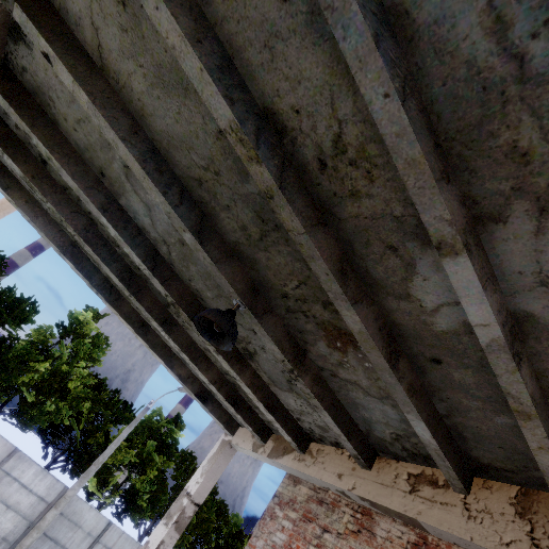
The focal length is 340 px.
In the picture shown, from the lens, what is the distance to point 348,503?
17.6 feet

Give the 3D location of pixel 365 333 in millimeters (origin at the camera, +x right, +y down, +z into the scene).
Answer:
(824, 552, 3130)

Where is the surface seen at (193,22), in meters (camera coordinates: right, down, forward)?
(-0.55, -1.66, 2.35)

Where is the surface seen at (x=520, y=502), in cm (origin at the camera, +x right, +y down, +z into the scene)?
(263, 246, 363)

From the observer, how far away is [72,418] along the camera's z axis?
1911 centimetres

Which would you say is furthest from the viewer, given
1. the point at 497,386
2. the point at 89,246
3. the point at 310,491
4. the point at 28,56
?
the point at 310,491

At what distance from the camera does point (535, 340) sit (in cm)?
269

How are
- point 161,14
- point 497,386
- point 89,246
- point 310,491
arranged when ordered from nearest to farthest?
point 161,14 → point 497,386 → point 89,246 → point 310,491

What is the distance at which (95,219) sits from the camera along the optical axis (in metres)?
4.90

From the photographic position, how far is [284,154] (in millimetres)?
2738

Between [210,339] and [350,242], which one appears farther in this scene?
[210,339]

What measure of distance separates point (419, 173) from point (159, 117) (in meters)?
2.36

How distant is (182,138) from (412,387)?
130 inches

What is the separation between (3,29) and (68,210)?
2.10 m

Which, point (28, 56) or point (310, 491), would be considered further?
point (310, 491)

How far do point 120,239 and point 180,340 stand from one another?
206cm

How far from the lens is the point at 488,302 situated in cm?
237

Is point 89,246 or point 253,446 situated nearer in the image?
point 89,246

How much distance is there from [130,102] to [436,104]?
264 cm

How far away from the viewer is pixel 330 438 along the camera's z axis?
5.47 meters

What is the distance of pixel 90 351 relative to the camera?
2009 cm

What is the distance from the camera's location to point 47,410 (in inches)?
751

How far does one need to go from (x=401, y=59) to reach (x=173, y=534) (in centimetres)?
766
